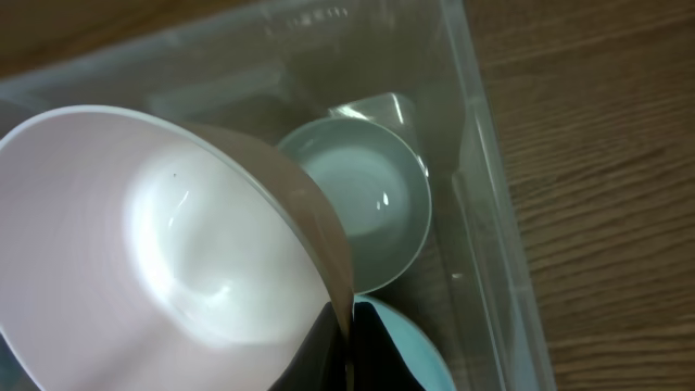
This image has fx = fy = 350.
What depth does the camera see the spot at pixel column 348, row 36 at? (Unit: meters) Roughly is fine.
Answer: The spot at pixel column 348, row 36 sits about 0.20 meters away.
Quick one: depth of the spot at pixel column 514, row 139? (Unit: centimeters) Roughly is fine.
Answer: Close to 28 centimeters.
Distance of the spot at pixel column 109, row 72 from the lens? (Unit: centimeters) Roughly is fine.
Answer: About 19 centimeters from the camera.
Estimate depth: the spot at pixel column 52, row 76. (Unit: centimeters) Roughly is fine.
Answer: 19 centimeters.
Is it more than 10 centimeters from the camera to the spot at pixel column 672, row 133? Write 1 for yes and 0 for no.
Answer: 1
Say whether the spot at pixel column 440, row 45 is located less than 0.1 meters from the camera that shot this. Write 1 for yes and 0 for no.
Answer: 0
